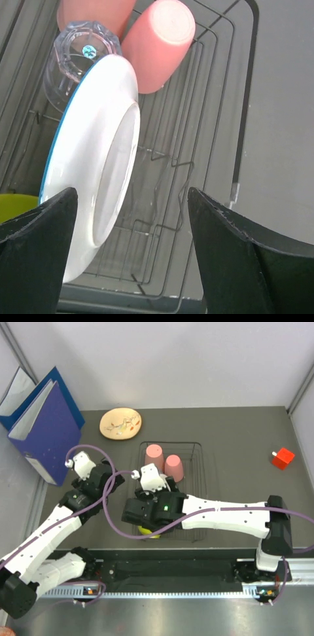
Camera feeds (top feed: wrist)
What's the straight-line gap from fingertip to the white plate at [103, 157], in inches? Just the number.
1.5
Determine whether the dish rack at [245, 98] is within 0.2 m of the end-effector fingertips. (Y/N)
N
